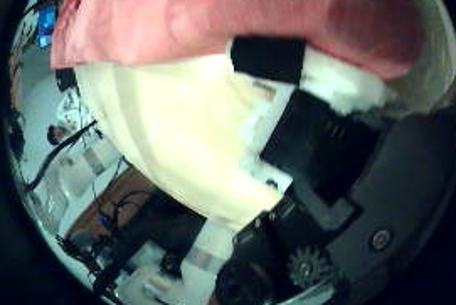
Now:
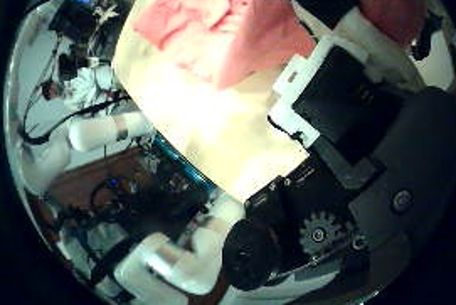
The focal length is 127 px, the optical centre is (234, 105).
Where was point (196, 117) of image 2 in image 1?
[130, 145]
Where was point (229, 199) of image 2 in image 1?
[215, 224]
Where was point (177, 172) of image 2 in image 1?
hidden
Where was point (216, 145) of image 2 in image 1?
[164, 179]
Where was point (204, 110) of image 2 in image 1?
[129, 138]
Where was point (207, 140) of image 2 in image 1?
[154, 172]
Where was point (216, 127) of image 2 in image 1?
[149, 159]
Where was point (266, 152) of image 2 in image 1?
[223, 200]
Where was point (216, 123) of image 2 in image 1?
[146, 155]
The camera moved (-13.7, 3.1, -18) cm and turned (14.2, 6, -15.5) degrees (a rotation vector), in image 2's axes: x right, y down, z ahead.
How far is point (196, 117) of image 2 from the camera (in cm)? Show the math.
In image 1: (130, 145)
Lens distortion: too large to triangulate
Depth ≈ 33.6 cm
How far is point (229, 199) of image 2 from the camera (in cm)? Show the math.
In image 1: (215, 224)
Lens distortion: too large to triangulate
Depth ≈ 33.2 cm
